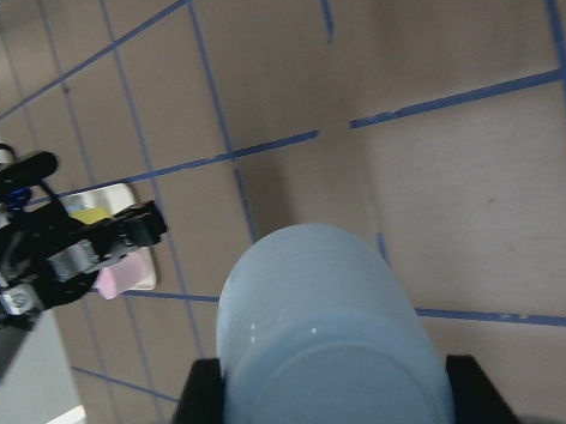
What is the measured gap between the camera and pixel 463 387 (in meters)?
0.139

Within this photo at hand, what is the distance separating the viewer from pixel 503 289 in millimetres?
593

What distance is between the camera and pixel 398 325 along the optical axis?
0.151 m

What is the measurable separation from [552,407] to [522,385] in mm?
35

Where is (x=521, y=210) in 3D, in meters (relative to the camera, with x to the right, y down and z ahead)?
(0.237, -0.002, 0.553)

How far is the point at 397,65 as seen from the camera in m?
0.598

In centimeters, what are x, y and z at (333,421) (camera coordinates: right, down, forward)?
(1.3, 5.4, 14.6)

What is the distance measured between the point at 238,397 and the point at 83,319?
141.9 centimetres

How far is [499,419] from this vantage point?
0.121 meters

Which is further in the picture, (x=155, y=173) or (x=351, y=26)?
(x=155, y=173)

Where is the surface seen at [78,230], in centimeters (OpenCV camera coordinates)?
(-15.2, 1.4, 41.8)

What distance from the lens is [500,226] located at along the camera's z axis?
1.879 ft

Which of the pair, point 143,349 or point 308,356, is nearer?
point 308,356

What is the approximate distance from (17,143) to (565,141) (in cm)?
131.8

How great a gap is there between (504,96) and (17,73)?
3.806 feet

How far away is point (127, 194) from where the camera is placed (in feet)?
3.573

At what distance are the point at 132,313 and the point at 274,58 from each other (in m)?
0.736

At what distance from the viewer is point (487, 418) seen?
0.403ft

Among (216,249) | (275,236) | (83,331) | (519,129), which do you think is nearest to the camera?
(275,236)

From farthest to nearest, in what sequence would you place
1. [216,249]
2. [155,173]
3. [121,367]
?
[121,367] → [155,173] → [216,249]

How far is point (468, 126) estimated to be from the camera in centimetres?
56.3

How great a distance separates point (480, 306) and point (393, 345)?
1.688ft

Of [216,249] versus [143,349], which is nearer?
[216,249]
